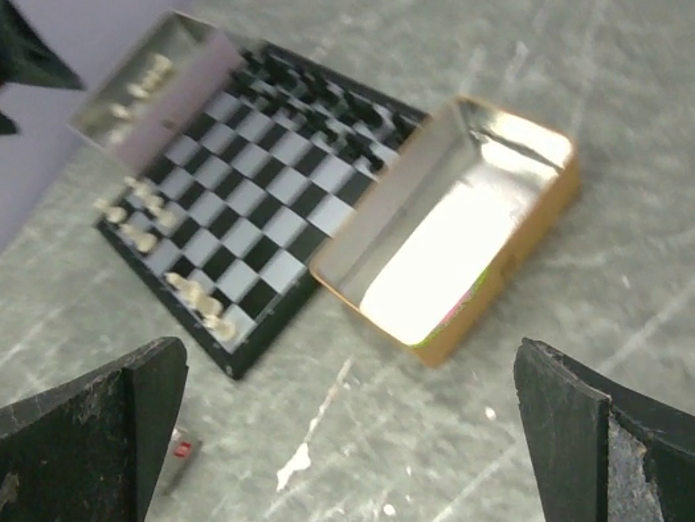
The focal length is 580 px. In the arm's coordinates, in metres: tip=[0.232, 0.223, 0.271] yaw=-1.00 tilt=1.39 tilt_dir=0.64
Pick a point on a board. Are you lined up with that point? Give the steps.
Board: pixel (225, 217)
Spot straight below the gripper: (514, 499)
Offset right in the picture ≈ -0.239 m
Offset up in the picture ≈ 0.263 m
Picture right, in the arm's axes = (cos(yaw), sin(yaw)) = (cos(-1.00), sin(-1.00)) = (0.540, -0.841)
Picture up, in the arm's axes = (-sin(yaw), cos(yaw)) = (0.841, 0.540)
Move = offset right × picture right + offset up × picture up = -0.239 × (0.540, -0.841) + 0.263 × (0.841, 0.540) = (0.092, 0.343) m
Target = tip + move = (0.232, 0.223) + (0.092, 0.343) = (0.324, 0.566) m
Distance to move = √(0.092² + 0.343²) = 0.355 m
Lined up (within 0.02 m)? 0.355 ≥ 0.02, so no
